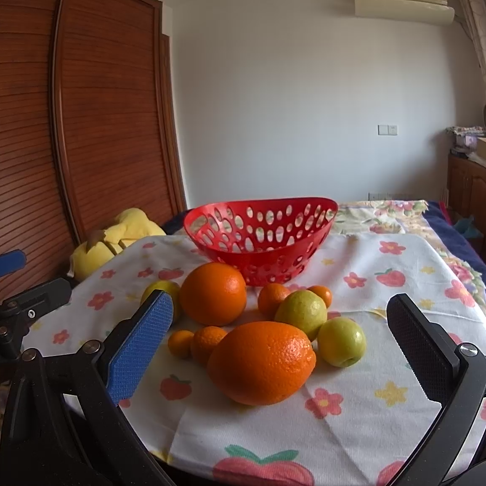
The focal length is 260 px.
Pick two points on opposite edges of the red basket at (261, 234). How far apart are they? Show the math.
Actual size ≈ 17.4 cm
Edge pixels: (196, 245), (324, 239)
Apparent size = √((324 − 196)² + (245 − 239)²) = 128 px
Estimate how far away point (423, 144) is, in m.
1.92
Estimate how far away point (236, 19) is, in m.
1.81
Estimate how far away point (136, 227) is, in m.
0.79
